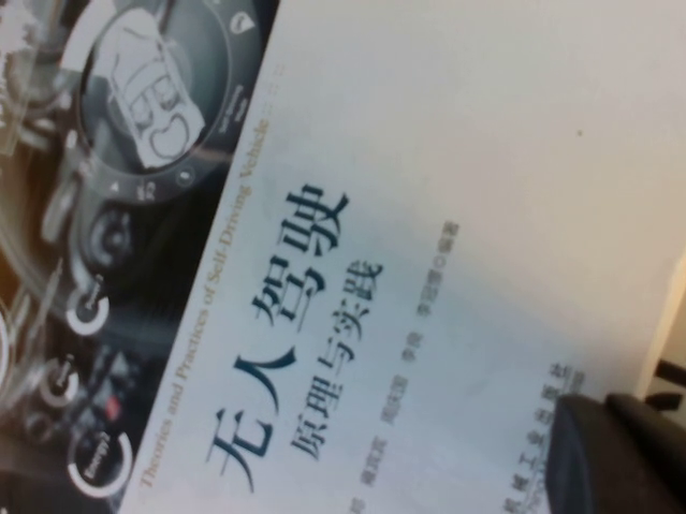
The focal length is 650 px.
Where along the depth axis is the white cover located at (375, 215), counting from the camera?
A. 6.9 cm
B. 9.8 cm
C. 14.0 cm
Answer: C.
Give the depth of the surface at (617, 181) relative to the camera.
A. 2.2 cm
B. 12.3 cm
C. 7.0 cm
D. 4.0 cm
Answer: B.
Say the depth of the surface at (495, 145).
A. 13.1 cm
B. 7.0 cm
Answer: A.
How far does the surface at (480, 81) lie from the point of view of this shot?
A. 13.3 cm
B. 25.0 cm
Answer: A.
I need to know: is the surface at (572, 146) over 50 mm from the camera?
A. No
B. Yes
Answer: B.
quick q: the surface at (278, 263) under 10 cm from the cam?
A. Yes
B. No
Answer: B.
